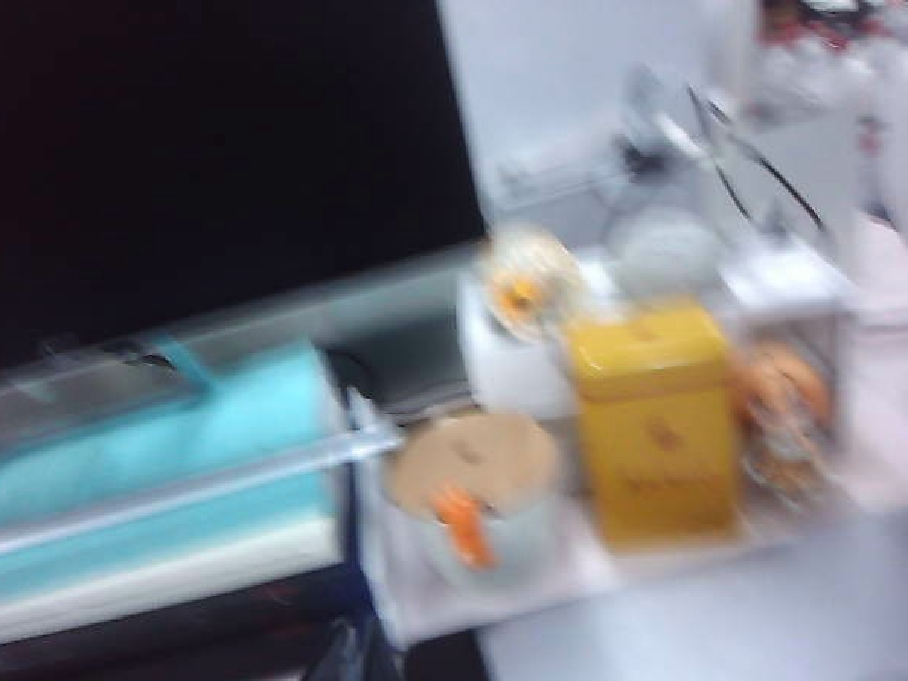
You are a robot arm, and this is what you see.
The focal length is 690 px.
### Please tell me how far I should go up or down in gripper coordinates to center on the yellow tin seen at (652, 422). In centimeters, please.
15.0 cm down

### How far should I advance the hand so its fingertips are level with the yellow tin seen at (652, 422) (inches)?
10.0 in

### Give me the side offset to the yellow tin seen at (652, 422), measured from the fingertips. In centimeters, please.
12.9 cm right

